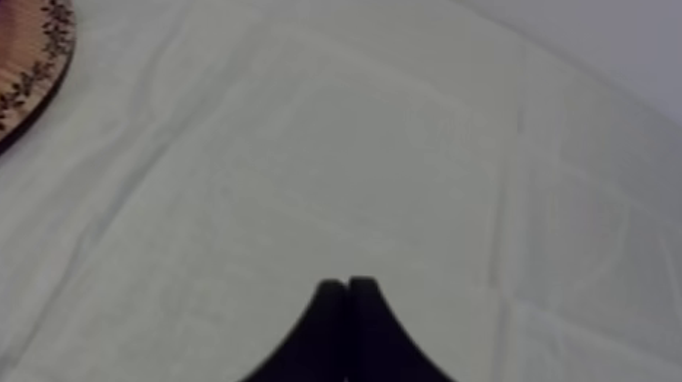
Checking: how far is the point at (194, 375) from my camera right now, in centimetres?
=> 26.1 centimetres.
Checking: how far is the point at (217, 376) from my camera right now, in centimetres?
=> 26.3 centimetres.
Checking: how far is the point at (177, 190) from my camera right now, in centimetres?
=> 34.2 centimetres.
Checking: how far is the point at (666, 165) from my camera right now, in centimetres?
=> 51.0 centimetres.
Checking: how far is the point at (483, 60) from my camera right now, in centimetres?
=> 53.3 centimetres.
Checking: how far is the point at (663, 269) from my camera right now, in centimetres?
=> 39.9 centimetres.
